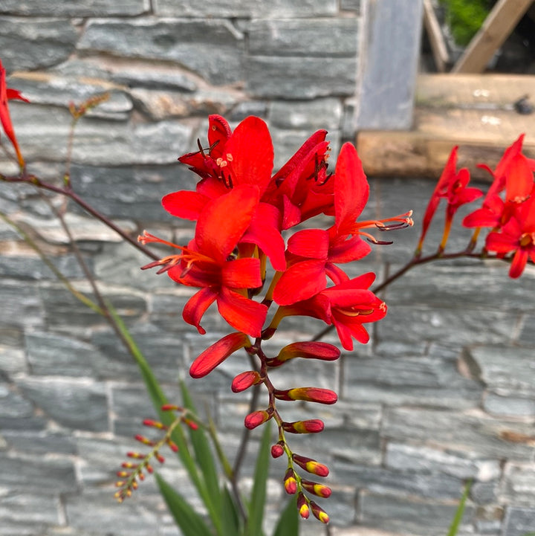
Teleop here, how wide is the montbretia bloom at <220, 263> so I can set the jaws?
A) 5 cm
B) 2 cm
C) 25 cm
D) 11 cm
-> A)
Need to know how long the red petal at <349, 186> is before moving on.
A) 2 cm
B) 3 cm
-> B)
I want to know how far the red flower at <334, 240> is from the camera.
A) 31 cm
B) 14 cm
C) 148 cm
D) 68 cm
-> A)
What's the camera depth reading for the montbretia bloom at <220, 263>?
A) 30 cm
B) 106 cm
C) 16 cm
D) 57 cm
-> A)
